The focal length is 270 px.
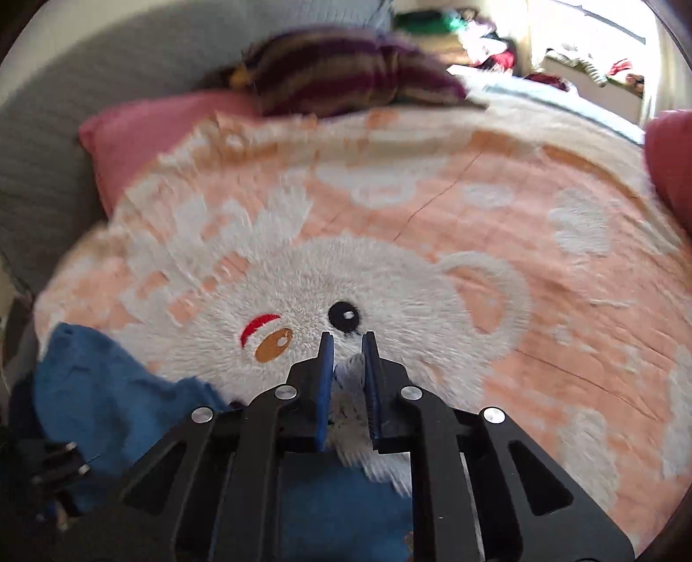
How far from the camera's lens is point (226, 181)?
0.431m

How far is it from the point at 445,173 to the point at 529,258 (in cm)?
17.4

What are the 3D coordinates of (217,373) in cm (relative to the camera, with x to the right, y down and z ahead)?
(-10.7, 7.7, 19.9)

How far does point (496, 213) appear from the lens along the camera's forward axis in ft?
0.886

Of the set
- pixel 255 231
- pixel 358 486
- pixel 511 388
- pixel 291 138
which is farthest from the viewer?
pixel 291 138

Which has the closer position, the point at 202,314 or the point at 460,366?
the point at 460,366

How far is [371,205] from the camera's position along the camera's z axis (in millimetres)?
311

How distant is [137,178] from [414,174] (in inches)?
20.83

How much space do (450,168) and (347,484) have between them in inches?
14.95

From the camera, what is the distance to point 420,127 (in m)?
0.397

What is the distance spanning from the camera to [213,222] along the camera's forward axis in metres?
0.351

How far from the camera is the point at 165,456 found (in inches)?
1.86

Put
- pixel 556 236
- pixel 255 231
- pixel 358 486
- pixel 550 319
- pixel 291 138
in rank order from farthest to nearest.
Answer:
pixel 291 138
pixel 255 231
pixel 556 236
pixel 550 319
pixel 358 486

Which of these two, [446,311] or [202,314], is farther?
[202,314]

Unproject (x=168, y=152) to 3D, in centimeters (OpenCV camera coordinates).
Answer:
(-37.4, -27.1, 43.1)

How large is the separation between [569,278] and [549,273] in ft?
0.084

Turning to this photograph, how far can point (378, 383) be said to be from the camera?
0.086 m

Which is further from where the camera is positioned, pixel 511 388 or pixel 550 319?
pixel 550 319

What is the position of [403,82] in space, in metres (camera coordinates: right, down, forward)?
(0.142, -0.484, 0.518)

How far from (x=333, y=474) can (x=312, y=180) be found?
0.361 m

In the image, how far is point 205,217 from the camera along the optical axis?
36.6cm

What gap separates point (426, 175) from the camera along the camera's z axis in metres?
0.336

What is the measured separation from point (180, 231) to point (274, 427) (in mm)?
393
